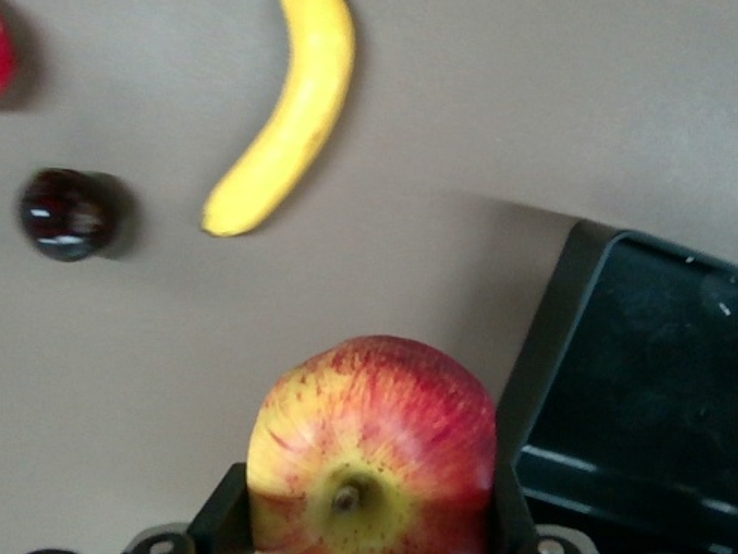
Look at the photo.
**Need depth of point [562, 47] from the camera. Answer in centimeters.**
Close to 37.5 centimeters.

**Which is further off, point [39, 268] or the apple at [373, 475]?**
point [39, 268]

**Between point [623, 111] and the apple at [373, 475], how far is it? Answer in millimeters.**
Somewhere around 339 millimeters.

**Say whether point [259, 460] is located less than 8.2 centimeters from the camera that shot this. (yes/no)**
No.

